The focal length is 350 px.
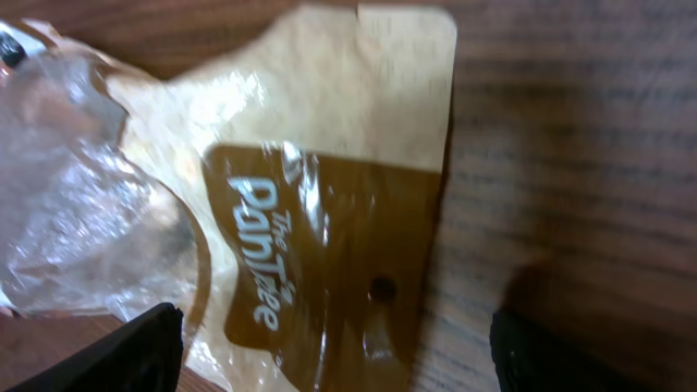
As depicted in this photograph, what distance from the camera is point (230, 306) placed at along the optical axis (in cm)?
12.2

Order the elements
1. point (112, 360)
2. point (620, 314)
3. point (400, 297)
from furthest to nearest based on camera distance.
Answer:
point (400, 297), point (620, 314), point (112, 360)

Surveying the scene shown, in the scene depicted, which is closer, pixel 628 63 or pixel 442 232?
pixel 628 63

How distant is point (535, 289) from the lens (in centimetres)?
9.6

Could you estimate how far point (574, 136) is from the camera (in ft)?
0.285

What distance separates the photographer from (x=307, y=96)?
107mm

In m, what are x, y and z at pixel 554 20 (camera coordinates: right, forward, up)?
(0.051, 0.085, 0.043)

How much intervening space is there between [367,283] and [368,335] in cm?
1.8

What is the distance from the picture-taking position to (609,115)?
83 mm

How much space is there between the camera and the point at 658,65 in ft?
0.256

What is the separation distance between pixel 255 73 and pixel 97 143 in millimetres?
72

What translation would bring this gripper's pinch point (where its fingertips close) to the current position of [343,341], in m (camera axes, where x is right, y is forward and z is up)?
(0.000, 0.018, -0.012)

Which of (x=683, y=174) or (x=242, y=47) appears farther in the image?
(x=242, y=47)

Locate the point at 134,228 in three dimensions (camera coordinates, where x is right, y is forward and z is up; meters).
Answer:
(-0.079, 0.131, -0.013)

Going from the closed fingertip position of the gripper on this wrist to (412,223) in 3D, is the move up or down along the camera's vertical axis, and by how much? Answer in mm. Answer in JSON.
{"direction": "up", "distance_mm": 26}

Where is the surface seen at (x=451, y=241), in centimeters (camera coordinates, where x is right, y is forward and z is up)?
(3.1, 10.5, -1.4)

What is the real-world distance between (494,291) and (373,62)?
7.5 cm

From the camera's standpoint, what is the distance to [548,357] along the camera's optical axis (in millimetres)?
70

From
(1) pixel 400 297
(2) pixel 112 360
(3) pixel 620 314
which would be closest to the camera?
(2) pixel 112 360

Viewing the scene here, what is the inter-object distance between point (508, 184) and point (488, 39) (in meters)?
0.039

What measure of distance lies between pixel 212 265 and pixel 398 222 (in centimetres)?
6.6

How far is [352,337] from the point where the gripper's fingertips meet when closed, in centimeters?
2.1

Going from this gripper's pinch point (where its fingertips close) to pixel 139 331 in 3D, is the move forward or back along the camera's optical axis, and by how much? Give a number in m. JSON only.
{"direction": "back", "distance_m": 0.018}

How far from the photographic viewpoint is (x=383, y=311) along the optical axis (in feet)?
0.363

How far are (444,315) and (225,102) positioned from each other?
97 millimetres

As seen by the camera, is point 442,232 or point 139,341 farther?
point 442,232

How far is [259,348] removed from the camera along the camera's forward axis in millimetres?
120
